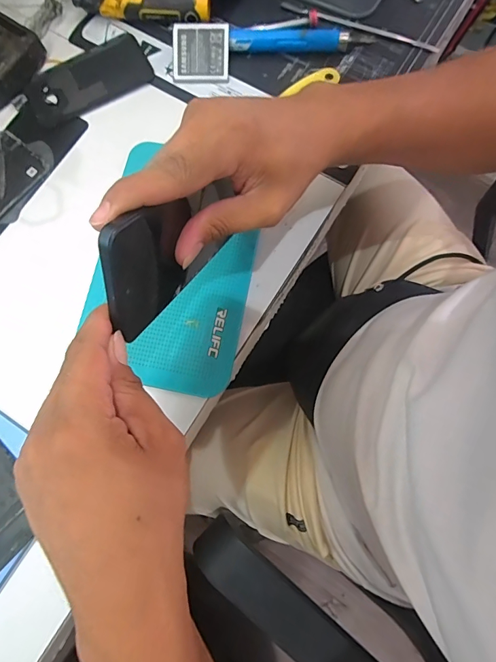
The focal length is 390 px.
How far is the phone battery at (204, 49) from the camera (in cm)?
39.3
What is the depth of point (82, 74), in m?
0.400
